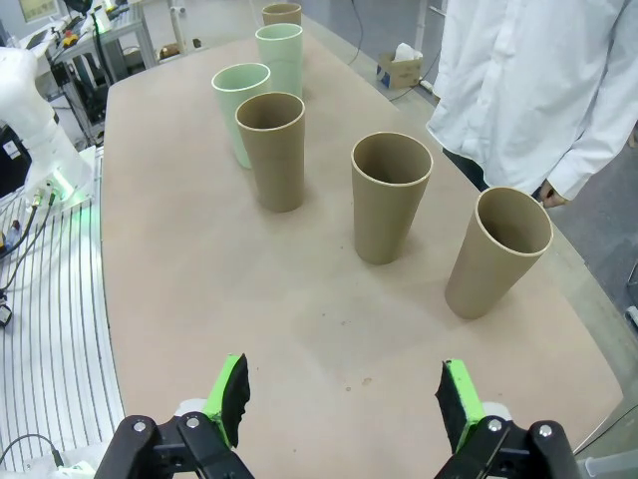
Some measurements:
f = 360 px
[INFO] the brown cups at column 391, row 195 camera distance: 0.350 m.
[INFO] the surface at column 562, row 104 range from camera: 0.486 m.
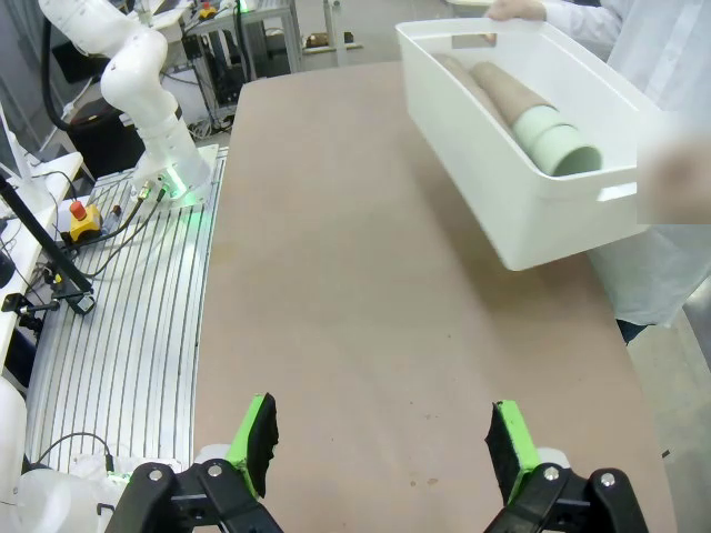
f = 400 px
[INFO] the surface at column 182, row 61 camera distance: 2.137 m.
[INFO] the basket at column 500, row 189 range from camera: 0.362 m.
